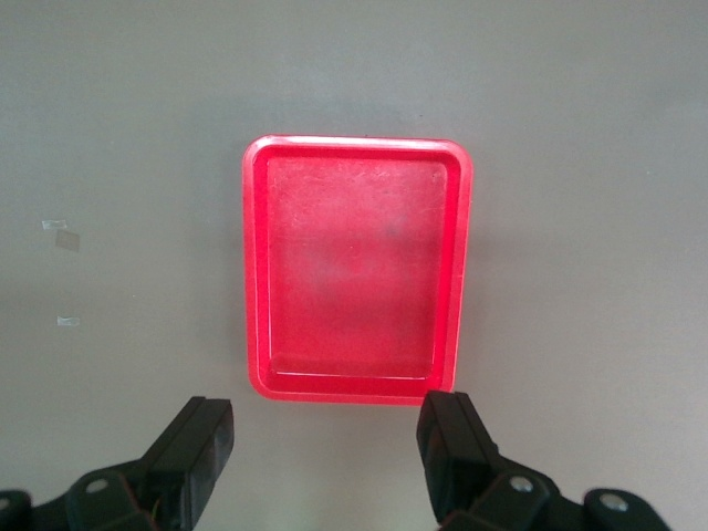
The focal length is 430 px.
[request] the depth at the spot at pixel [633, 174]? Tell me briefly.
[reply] Around 20.0 inches.
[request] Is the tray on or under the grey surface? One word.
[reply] On
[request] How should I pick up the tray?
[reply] Pinch it by the raised rim and keep it level as you lift.
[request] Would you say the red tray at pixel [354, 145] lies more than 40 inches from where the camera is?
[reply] Nope.
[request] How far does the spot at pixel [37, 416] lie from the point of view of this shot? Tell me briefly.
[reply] Looks like 23.9 inches.
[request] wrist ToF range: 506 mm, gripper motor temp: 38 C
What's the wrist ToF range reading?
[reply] The wrist ToF range reads 506 mm.
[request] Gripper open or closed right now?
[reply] The gripper is open, with a wide gap between its two black fingers.
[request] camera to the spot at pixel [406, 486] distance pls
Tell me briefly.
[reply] Somewhere near 24.2 inches.
